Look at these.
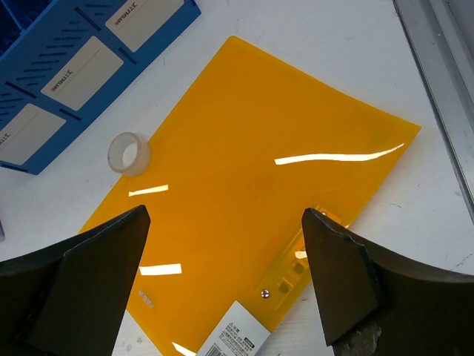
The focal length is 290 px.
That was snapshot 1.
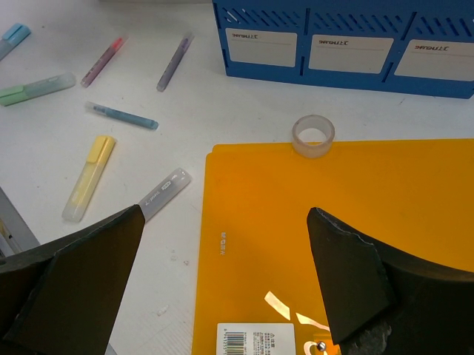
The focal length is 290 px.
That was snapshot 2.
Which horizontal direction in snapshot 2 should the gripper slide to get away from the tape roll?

left

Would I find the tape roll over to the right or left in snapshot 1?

left

